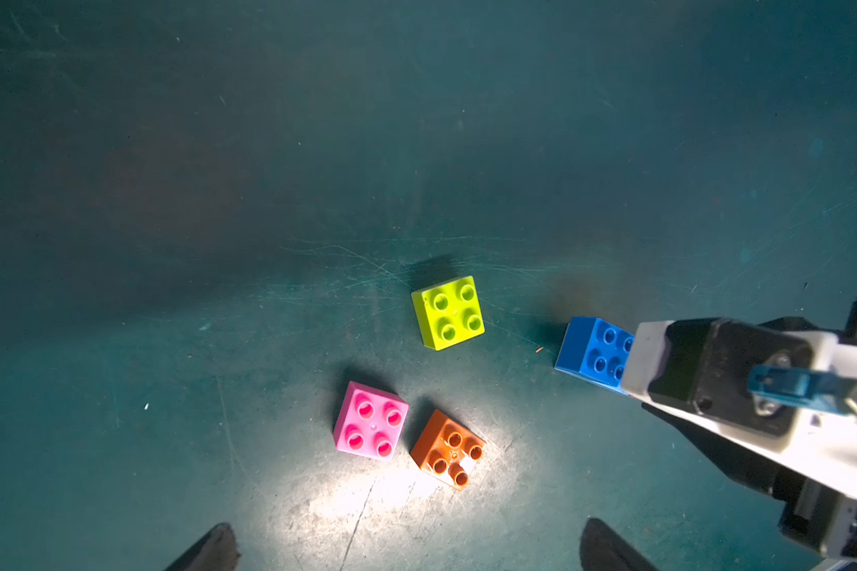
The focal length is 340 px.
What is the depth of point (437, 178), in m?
0.194
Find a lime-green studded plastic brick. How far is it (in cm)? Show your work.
Position in the image: (448, 312)
Endpoints: (441, 284), (457, 343)
Span in the image = √((457 - 441)² + (343 - 284)²) = 61 px
Physical span ≈ 3.1 cm
Depth = focal length × physical span / span in the image = 340 × 3.1 / 61 = 17.3 cm
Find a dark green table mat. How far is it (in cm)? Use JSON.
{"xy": [137, 185], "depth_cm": 15.5}
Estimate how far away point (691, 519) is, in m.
0.292
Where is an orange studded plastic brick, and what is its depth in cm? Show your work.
Position in the image: (448, 448)
Endpoints: (421, 436), (474, 465)
Span in the image = √((474 - 421)² + (465 - 436)²) = 60 px
Physical span ≈ 3.7 cm
Depth = focal length × physical span / span in the image = 340 × 3.7 / 60 = 21.0 cm
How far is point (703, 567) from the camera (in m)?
0.304
